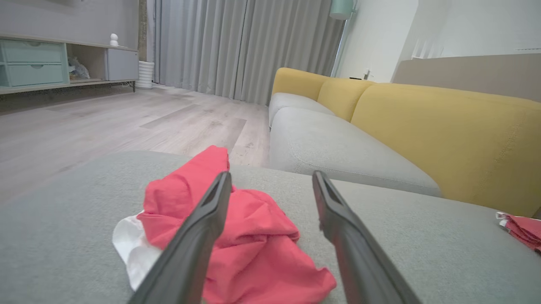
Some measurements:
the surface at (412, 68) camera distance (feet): 4.9
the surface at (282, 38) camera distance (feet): 10.6
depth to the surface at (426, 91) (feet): 3.2
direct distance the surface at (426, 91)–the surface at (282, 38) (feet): 9.3
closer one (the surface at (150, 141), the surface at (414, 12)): surface at (150, 141)
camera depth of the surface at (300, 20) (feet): 10.3
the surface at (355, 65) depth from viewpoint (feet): 8.2
